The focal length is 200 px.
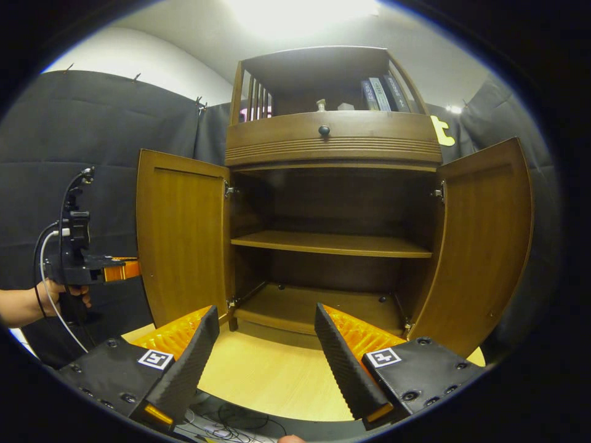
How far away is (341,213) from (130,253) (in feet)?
3.502

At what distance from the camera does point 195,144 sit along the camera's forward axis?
124.9 cm

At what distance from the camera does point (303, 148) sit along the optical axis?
0.465 meters

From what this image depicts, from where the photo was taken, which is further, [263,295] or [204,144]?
[204,144]

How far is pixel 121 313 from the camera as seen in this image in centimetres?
61.6

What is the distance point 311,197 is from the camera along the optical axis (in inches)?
34.23

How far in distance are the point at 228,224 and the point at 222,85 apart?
1.836m

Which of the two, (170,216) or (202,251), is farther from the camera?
(202,251)

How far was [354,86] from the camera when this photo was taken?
70.0cm

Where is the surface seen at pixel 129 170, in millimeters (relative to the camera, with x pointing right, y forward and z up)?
(-856, 735, 320)

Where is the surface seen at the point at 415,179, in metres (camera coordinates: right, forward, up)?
(0.373, 0.513, 0.145)

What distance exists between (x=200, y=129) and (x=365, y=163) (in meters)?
1.362

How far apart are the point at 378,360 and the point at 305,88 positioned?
110.8 cm

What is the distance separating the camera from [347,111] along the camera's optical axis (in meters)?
0.429

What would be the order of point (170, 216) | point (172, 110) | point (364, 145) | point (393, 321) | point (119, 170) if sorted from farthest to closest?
1. point (172, 110)
2. point (119, 170)
3. point (393, 321)
4. point (364, 145)
5. point (170, 216)

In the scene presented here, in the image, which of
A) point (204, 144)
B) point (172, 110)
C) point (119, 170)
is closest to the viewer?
point (119, 170)

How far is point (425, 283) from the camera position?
40.0 centimetres

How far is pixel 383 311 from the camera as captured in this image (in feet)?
2.009

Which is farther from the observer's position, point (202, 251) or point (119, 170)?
point (119, 170)

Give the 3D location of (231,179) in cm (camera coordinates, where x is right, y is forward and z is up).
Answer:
(-18.4, 54.1, 14.1)

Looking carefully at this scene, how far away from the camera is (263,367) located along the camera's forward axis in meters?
0.410

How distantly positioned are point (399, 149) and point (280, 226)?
2.142ft

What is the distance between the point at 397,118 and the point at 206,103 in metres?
1.536
